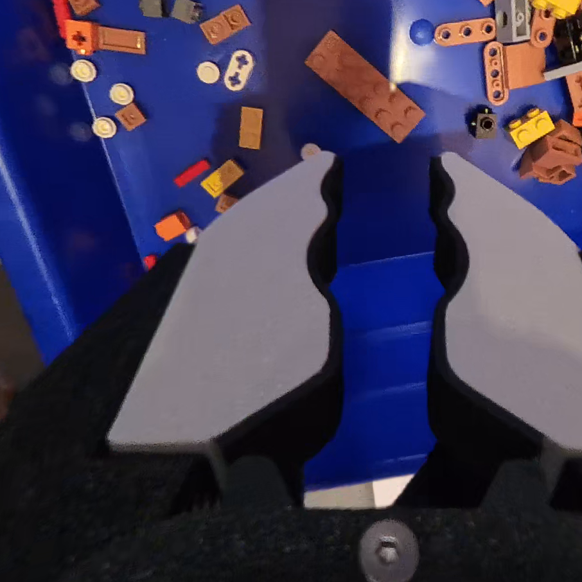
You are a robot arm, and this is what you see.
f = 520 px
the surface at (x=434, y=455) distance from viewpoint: 0.101 m
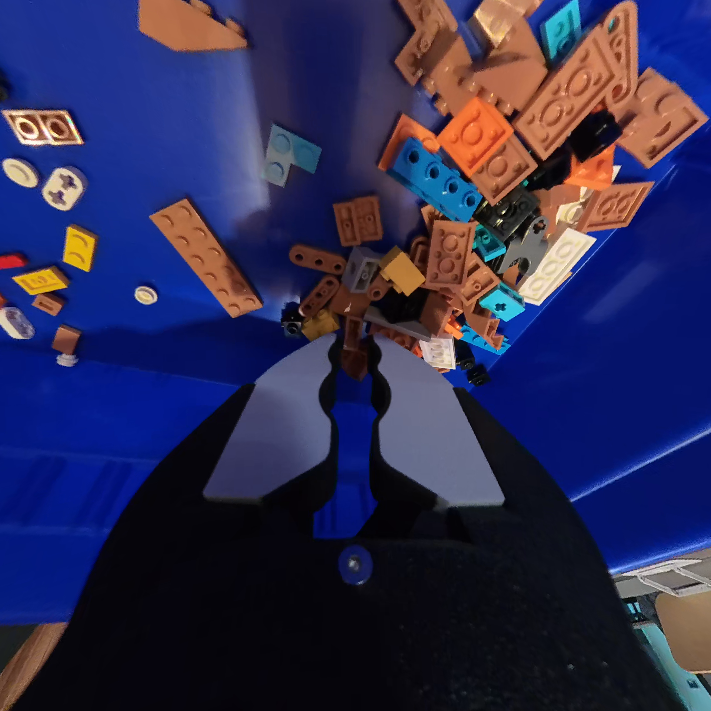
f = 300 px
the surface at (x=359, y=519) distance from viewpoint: 0.148 m
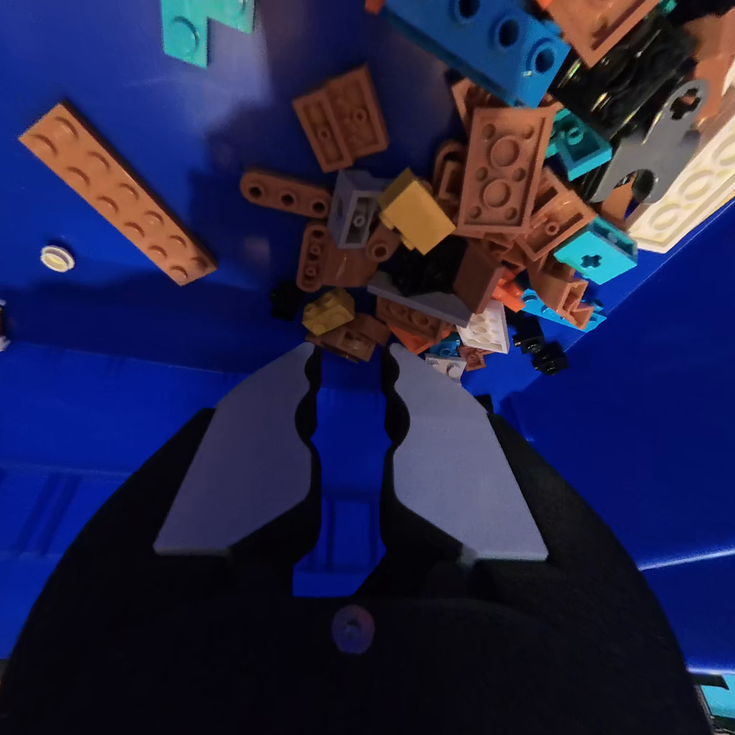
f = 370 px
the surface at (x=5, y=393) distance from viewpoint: 0.132 m
